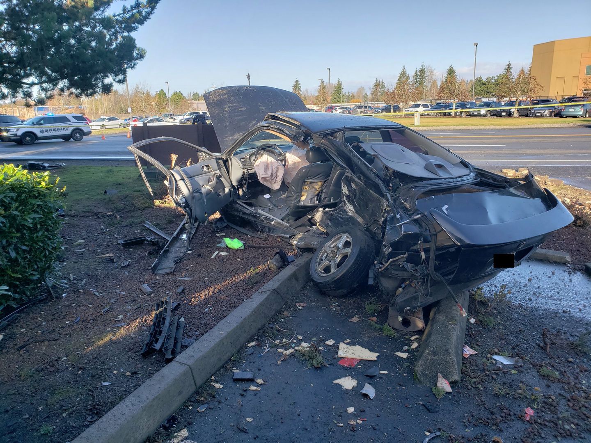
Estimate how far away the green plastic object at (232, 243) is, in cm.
585.5
